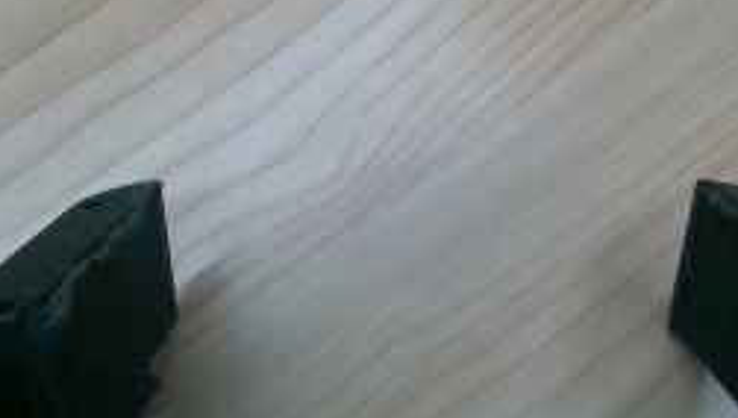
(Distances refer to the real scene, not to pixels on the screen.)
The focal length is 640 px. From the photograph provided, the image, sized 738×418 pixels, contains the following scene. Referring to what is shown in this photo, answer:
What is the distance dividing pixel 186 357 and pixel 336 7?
0.073m

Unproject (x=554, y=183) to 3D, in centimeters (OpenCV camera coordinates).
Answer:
(3.2, -0.4, 11.0)

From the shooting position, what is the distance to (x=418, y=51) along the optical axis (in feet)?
0.403

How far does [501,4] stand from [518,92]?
0.071ft

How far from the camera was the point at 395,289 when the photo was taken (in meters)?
0.101

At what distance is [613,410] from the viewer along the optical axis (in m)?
0.092

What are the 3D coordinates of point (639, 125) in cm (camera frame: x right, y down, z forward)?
(4.9, -1.5, 11.5)

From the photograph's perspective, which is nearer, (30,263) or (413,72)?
(30,263)

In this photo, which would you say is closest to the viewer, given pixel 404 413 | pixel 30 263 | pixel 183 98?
pixel 30 263

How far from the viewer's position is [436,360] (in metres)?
0.096

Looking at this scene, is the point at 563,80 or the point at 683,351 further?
the point at 563,80

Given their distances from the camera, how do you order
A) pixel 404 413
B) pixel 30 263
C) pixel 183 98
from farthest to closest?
pixel 183 98 > pixel 404 413 > pixel 30 263

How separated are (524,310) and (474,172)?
0.084ft

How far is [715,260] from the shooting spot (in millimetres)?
80

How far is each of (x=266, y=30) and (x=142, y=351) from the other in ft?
0.230

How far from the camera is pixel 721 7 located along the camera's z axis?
0.127m

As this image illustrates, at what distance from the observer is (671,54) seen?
0.401 ft

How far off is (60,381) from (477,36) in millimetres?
95

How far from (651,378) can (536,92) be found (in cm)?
5.4

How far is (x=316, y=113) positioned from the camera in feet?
0.382

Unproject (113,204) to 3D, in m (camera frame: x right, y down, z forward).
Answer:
(-0.033, -0.001, 0.082)

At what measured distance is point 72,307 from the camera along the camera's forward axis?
0.214ft

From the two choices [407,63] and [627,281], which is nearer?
[627,281]
